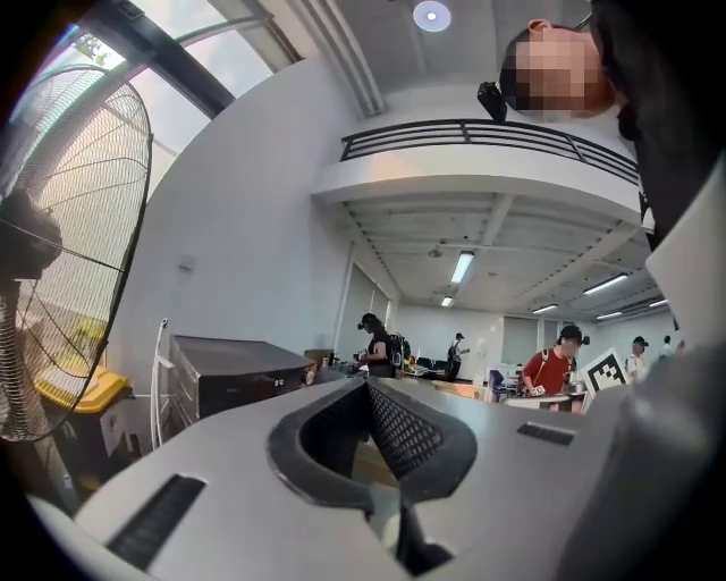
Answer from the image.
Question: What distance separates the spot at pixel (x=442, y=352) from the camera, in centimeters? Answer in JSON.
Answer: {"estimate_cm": 493.0}

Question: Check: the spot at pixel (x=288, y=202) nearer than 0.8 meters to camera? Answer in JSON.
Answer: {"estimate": false}

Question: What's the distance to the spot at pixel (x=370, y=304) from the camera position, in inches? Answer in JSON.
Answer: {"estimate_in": 163.4}

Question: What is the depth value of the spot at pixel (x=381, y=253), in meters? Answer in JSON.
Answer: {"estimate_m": 3.470}

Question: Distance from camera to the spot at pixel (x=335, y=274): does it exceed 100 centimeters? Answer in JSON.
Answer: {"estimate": true}

